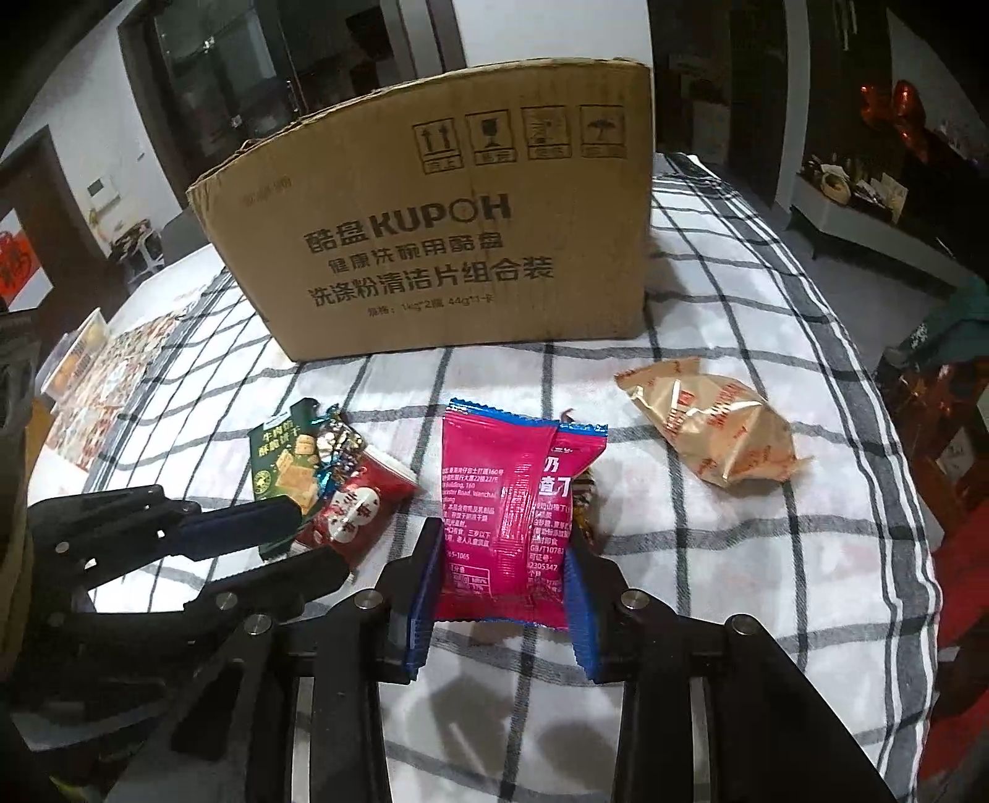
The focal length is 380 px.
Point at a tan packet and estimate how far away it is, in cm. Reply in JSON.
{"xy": [719, 425], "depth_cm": 12.8}
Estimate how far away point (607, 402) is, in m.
0.185
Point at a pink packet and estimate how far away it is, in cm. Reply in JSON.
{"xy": [510, 467], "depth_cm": 11.4}
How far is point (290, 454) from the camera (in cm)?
18.3
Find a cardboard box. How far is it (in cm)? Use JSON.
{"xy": [479, 204], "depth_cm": 14.3}
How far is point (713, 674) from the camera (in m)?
0.060
